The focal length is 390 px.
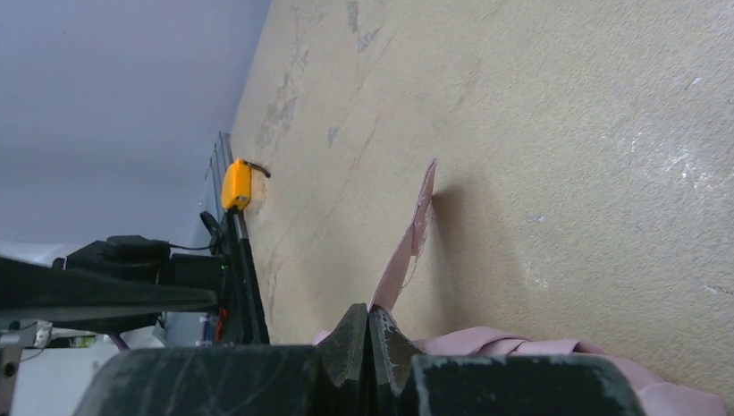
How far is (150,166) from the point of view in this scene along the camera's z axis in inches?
25.09

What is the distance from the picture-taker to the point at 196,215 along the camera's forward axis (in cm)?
72.2

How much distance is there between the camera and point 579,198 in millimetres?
127

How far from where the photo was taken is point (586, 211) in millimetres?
124

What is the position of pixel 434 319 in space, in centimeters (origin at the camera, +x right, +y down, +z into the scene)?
(3.0, 5.1, 17.5)

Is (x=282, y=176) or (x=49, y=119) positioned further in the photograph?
(x=49, y=119)

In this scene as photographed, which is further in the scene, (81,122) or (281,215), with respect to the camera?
(81,122)

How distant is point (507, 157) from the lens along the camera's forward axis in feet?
0.506

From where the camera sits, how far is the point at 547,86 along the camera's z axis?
0.471 ft

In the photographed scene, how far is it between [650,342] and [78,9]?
643mm

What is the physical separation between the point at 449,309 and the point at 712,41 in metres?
0.125

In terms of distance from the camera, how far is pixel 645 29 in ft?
0.384

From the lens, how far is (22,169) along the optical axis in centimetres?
56.7

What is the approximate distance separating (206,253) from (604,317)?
61.4 cm

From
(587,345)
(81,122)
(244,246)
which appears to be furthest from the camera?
(81,122)

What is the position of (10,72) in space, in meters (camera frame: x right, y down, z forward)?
(-0.452, -0.172, 0.497)

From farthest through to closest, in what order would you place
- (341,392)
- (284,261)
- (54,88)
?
(54,88), (284,261), (341,392)

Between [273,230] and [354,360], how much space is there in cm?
31.0

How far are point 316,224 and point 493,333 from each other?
0.181 m

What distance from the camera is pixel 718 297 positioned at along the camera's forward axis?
0.093 m

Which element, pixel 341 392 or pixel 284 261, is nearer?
pixel 341 392

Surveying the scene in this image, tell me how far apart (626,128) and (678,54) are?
0.077ft

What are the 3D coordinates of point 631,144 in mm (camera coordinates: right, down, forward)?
(81, -19, 115)
